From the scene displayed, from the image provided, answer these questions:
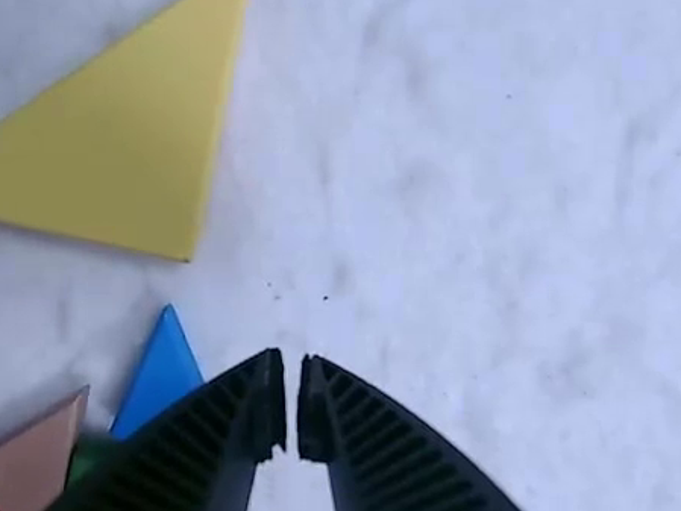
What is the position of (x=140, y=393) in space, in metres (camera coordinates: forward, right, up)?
(0.164, -0.048, -0.033)

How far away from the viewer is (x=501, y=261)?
16.8cm

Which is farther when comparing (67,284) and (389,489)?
(67,284)

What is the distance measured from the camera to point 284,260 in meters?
0.166

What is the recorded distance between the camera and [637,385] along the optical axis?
0.175 metres

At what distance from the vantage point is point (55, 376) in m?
0.167

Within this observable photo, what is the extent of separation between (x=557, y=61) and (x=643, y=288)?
0.058 m

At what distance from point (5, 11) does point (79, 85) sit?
0.086 ft

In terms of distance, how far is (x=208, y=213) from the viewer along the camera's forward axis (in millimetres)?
163

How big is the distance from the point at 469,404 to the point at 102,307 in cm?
9.4

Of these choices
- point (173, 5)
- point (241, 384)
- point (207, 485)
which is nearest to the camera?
point (207, 485)

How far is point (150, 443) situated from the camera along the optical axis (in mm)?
100

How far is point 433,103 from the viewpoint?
0.162 metres

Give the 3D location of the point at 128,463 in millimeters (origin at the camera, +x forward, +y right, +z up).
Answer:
(96, -30, -29)

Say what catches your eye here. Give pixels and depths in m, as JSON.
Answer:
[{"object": "yellow triangle", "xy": [108, 153], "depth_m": 0.153}]

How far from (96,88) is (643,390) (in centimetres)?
14.9

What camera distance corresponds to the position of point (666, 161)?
16.7 centimetres

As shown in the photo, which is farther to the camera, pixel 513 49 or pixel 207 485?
pixel 513 49
